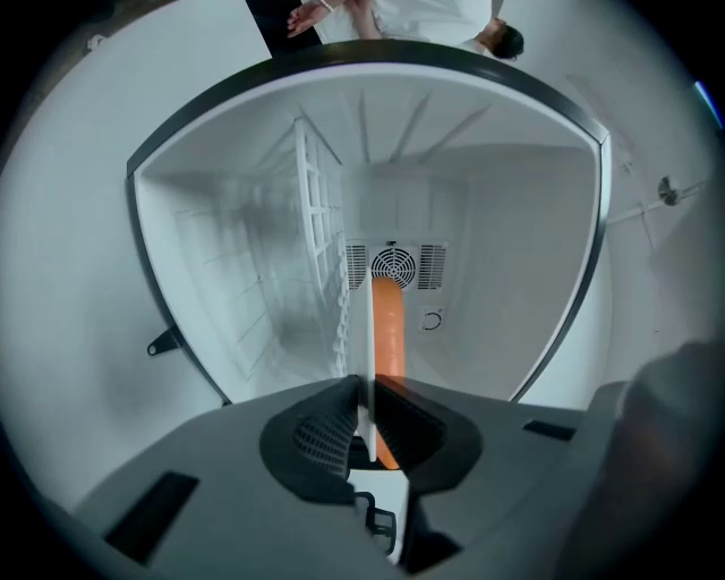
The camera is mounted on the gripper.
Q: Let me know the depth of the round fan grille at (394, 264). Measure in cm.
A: Somewhere near 30.5 centimeters.
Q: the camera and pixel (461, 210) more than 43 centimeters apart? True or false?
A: False.
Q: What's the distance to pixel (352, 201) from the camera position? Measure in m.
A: It's roughly 0.262 meters from the lens.
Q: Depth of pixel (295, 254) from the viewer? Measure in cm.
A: Approximately 29.5 centimeters.
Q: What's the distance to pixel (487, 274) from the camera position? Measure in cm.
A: Around 22.5 centimeters.
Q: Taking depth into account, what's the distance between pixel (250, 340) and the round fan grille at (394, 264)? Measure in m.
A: ~0.285 meters
